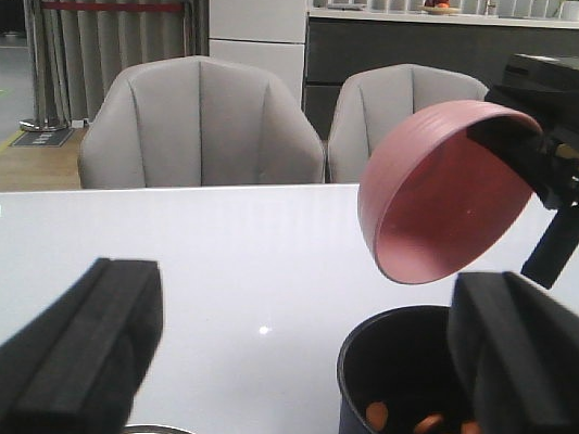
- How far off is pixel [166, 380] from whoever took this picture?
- Its depth is about 481 millimeters.
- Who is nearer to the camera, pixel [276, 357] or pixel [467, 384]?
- Pixel [467, 384] is closer.
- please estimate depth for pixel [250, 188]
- It's about 909 millimeters away.
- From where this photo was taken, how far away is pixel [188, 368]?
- Estimated at 496 millimeters.
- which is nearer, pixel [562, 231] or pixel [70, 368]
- Pixel [70, 368] is nearer the lens.
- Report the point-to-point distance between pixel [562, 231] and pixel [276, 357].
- approx 291 millimeters
